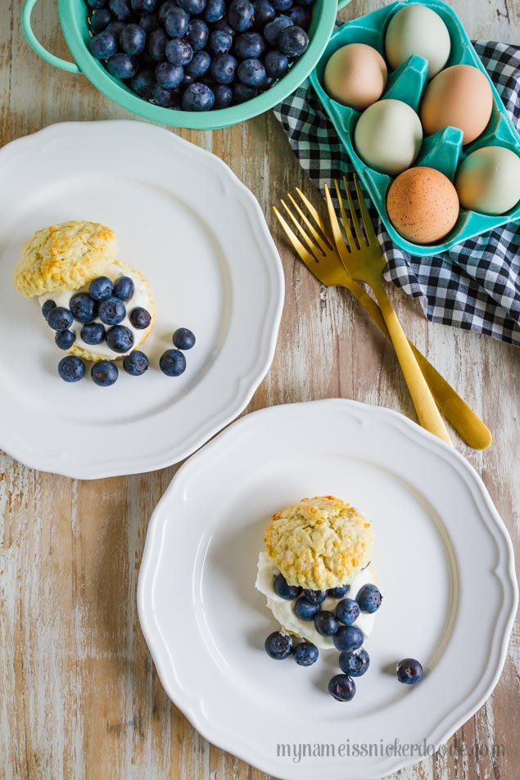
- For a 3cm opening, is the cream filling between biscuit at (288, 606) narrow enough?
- No
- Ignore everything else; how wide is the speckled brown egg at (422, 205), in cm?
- Something like 4.4cm.
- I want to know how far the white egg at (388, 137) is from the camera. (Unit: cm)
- 49.9cm or so.
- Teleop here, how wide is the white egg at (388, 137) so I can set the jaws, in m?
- That'd be about 0.042m.
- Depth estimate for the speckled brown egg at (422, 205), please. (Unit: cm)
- Maybe 49.4cm.
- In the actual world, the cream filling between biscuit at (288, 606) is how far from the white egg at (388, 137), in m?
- Around 0.271m, point to point.
